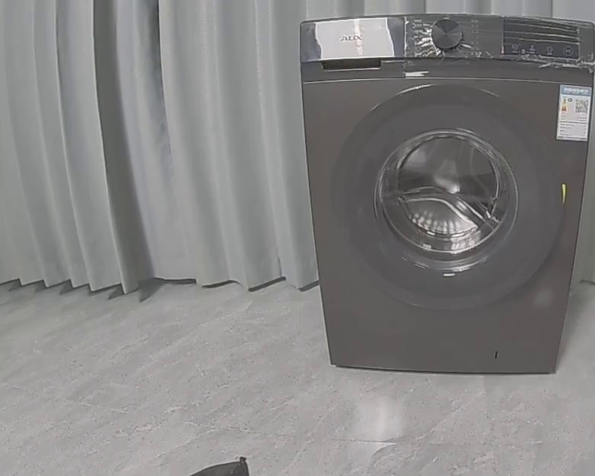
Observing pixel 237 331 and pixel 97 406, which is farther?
pixel 237 331

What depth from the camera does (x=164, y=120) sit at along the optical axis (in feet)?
4.87

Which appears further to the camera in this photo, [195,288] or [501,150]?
[195,288]

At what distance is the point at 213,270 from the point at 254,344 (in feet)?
1.62

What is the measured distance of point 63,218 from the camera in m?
1.53

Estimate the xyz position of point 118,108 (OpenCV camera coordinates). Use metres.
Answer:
(-0.669, -0.466, 1.443)

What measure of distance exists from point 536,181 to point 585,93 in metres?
0.20

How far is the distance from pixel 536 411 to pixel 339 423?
0.45 metres

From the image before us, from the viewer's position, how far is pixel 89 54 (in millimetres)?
1293

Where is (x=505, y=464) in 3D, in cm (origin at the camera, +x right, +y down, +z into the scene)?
(38.1, 44.8, 62.4)

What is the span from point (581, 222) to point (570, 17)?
0.68 metres

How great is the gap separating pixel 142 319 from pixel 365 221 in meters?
1.01

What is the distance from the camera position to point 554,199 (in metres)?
0.65

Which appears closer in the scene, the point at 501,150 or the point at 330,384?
the point at 501,150

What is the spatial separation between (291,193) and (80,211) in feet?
2.60

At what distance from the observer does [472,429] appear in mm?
732

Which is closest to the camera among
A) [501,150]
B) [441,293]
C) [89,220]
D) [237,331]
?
[501,150]

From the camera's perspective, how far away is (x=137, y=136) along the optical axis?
1.49 metres

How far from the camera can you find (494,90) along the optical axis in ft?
2.19

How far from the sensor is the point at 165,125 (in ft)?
4.88

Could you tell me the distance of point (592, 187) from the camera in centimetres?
107.2

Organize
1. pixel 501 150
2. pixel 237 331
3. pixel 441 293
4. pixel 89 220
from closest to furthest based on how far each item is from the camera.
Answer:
pixel 501 150
pixel 441 293
pixel 237 331
pixel 89 220

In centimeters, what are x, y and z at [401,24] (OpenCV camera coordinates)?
(17.4, -40.9, 69.1)
